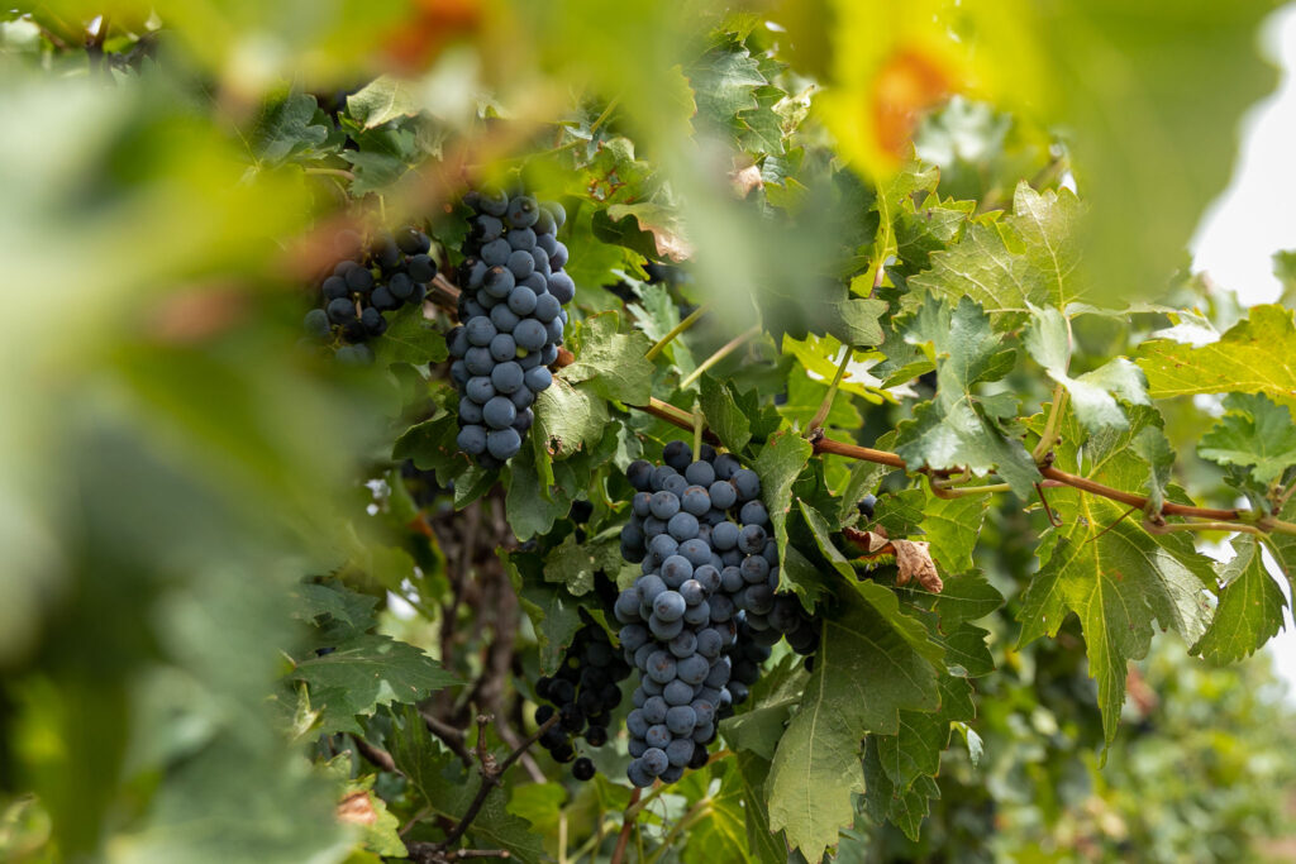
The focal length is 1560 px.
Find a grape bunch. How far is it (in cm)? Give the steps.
Location: (694, 604)
Endpoints: (672, 779), (709, 445)
Apparent size = √((709 - 672)² + (779 - 445)²) = 336 px
Actual size ≈ 14.5 cm
Depth = focal length · actual size / apparent size = 1560 · 14.5 / 336 = 67.3 cm
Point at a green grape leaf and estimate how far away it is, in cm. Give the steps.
Location: (1111, 566)
Endpoints: (1097, 432), (1114, 735)
Apparent size = √((1114 - 1097)² + (735 - 432)²) = 303 px
Actual size ≈ 13.7 cm
Depth = focal length · actual size / apparent size = 1560 · 13.7 / 303 = 70.5 cm
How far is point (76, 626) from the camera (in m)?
0.345
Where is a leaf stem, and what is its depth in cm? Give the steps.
Location: (830, 392)
Endpoints: (809, 435), (849, 345)
Apparent size = √((849 - 809)² + (435 - 345)²) = 98 px
Actual size ≈ 4.5 cm
Depth = focal length · actual size / apparent size = 1560 · 4.5 / 98 = 71.6 cm
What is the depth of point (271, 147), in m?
0.687
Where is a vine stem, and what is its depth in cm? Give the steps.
Location: (491, 777)
Endpoints: (439, 848), (554, 714)
Apparent size = √((554 - 439)² + (848 - 714)²) = 177 px
Actual size ≈ 8.5 cm
Depth = focal length · actual size / apparent size = 1560 · 8.5 / 177 = 74.9 cm
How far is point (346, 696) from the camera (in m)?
0.682
